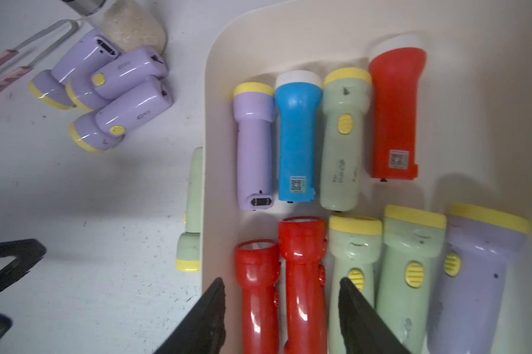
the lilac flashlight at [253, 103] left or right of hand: left
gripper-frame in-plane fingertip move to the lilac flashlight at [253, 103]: left: 0.03 metres, up: 0.06 metres
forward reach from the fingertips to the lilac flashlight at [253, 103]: 0.14 metres
